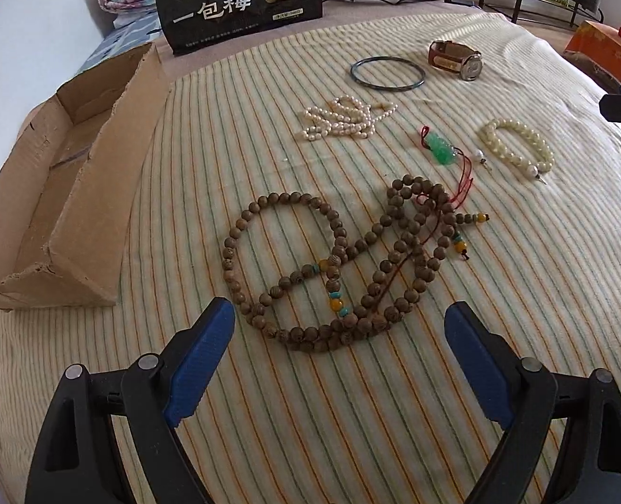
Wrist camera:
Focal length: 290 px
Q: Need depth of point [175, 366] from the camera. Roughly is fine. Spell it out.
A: Seven centimetres.
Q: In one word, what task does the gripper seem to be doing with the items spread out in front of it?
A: Sorting
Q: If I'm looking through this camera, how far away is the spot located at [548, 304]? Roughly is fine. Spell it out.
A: Twelve centimetres.
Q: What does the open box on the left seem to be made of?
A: Brown cardboard
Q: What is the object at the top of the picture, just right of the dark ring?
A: A wristwatch
